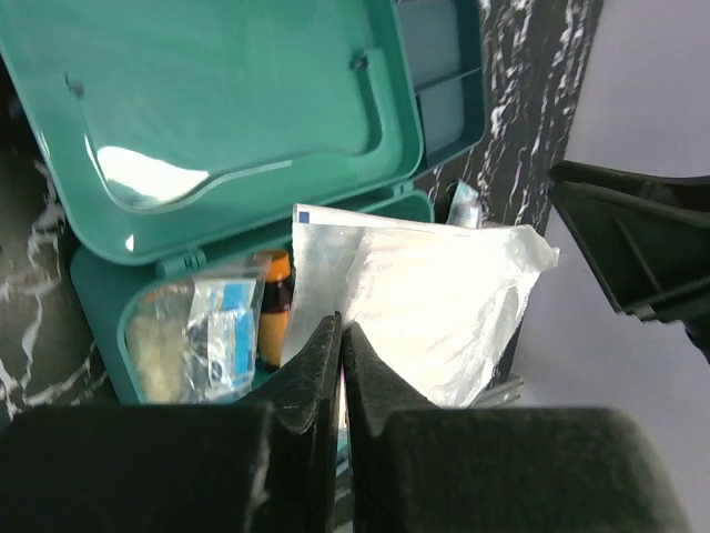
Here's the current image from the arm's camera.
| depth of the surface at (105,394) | 30.9 centimeters |
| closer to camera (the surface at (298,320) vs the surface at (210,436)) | The surface at (210,436) |
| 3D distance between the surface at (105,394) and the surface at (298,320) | 23.4 centimeters |
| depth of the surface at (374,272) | 14.2 centimeters |
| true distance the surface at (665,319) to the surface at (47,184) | 36.6 centimeters |
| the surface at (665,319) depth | 24.3 centimeters |
